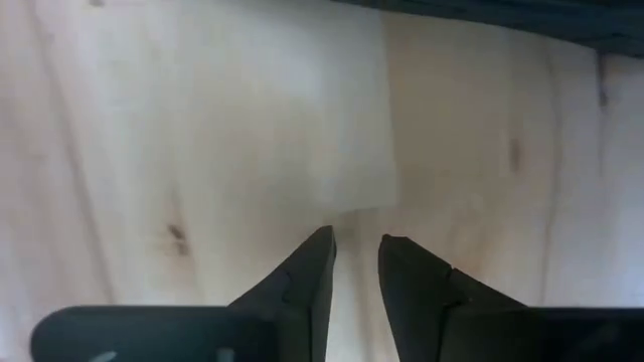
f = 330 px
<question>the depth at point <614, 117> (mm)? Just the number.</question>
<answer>112</answer>
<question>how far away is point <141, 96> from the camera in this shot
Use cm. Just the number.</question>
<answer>9.2</answer>
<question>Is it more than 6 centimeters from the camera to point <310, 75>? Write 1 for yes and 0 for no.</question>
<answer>1</answer>
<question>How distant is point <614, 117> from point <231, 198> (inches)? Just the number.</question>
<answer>5.2</answer>
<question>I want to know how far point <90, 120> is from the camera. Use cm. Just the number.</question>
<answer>9.1</answer>
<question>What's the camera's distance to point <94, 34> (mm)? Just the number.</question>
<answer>88</answer>
